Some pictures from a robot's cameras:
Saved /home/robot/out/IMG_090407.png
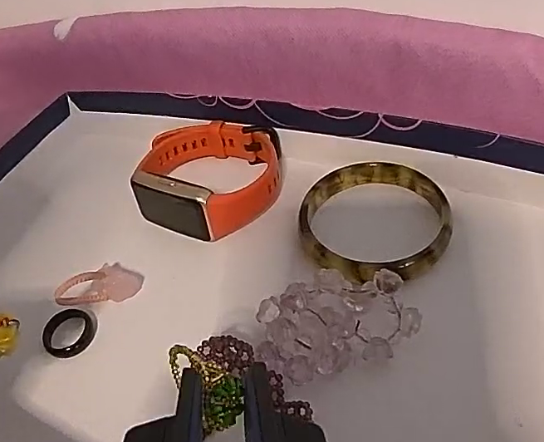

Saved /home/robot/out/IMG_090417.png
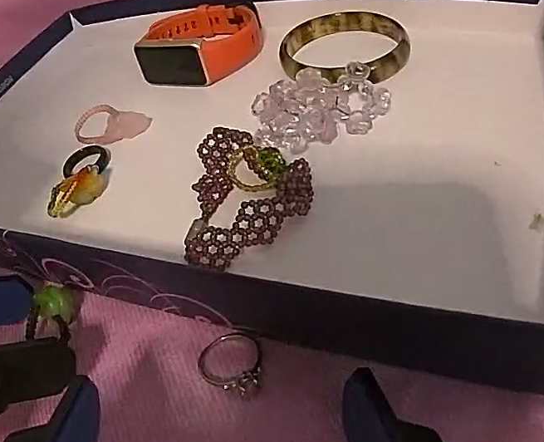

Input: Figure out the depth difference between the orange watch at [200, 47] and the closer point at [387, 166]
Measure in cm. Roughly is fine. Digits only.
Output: 5
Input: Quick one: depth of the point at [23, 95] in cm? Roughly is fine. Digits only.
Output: 28
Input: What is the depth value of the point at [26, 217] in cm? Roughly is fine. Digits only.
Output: 21
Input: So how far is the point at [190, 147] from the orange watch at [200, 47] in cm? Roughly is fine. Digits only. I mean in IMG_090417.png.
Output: 5
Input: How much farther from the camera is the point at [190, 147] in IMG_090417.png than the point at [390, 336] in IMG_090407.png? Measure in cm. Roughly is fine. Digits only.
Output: 5
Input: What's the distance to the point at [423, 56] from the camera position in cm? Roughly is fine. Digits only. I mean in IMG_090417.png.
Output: 22
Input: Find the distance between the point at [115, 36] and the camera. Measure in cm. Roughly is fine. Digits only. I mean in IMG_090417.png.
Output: 31
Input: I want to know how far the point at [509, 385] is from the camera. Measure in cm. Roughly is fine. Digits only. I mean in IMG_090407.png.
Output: 15
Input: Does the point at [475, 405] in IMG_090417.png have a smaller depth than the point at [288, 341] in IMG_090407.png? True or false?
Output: True.
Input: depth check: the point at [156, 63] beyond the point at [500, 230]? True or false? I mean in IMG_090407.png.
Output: True.
